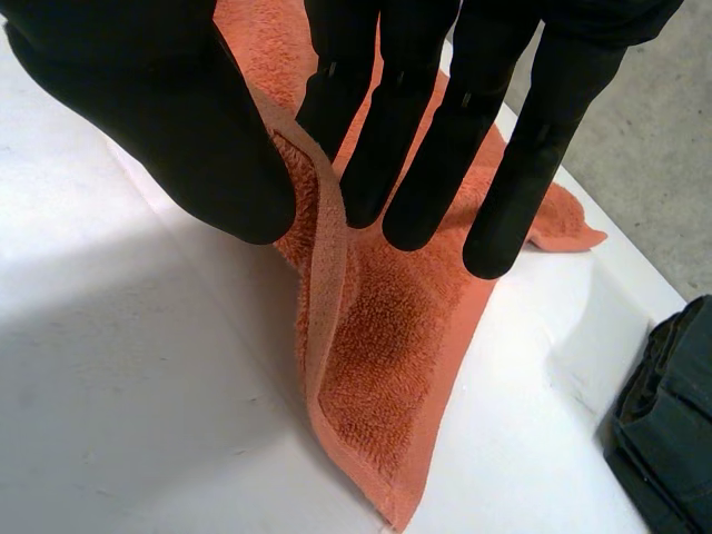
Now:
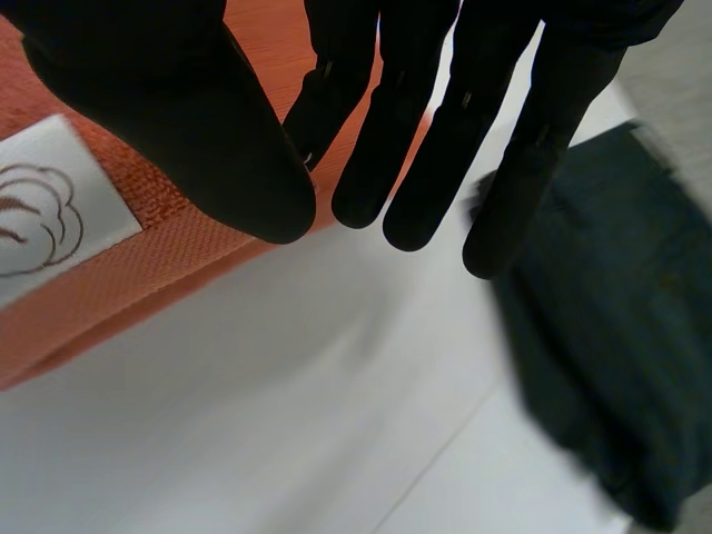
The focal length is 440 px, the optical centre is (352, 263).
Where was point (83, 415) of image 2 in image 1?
out of view
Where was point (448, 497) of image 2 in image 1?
out of view
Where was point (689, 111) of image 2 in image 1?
[681, 259]
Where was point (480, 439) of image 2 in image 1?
out of view
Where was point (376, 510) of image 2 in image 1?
out of view
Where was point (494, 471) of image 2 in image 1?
out of view
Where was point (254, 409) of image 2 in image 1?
out of view
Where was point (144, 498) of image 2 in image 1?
out of view
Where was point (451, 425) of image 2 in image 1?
out of view
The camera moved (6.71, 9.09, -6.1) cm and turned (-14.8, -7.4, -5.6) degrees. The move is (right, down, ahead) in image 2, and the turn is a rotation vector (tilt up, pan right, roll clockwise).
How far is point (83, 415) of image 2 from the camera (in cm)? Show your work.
In image 1: out of view, so can't triangulate
Depth ≈ 18.3 cm
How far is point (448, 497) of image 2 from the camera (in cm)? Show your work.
In image 1: out of view, so can't triangulate
Depth ≈ 23.9 cm
